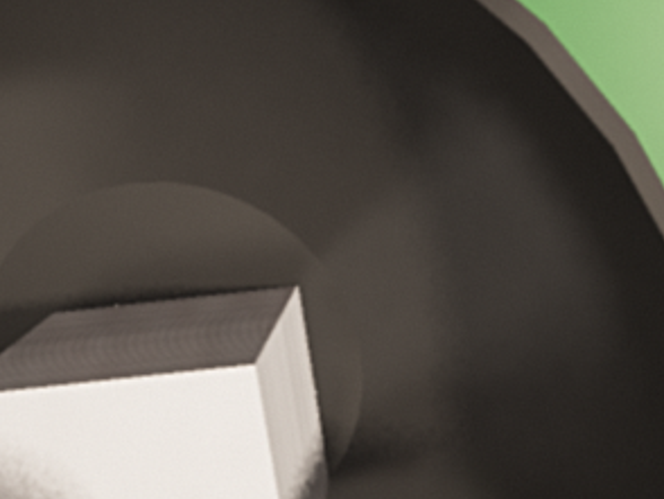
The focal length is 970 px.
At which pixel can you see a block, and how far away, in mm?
(147, 461), 156 mm

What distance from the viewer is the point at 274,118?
17.9 centimetres

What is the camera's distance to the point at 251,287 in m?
0.194

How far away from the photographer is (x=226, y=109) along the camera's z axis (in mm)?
181

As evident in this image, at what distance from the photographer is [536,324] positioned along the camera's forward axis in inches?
6.64

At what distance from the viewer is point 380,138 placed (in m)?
0.172

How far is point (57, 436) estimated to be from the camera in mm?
157

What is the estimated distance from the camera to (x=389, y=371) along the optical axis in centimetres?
19.3

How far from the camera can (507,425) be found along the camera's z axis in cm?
18.1

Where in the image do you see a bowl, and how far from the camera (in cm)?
[159, 132], 18.6 cm
